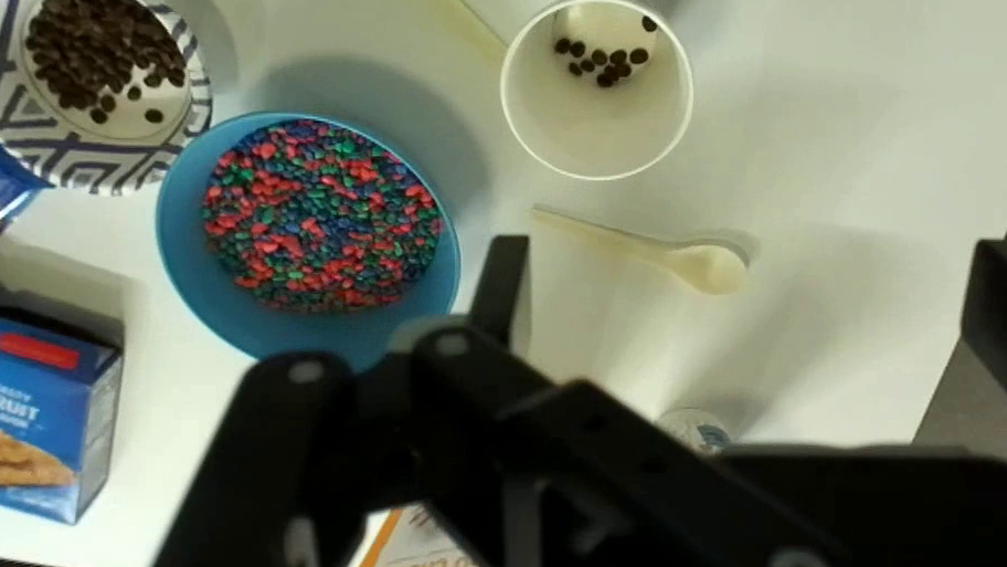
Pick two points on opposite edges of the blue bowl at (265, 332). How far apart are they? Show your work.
True size ≈ 17.3 cm
Opposite edges: (157, 220), (459, 259)
Size in the image = √((459 - 157)² + (259 - 220)²) = 305 px
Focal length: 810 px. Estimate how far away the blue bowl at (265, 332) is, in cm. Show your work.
Distance = focal length · true size / size in the image = 810 · 17.3 / 305 = 45.9 cm
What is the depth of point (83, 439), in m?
0.569
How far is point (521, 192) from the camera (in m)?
0.517
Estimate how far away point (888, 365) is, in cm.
56.2
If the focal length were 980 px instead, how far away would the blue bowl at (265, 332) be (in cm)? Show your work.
Distance = focal length · true size / size in the image = 980 · 17.3 / 305 = 55.6 cm
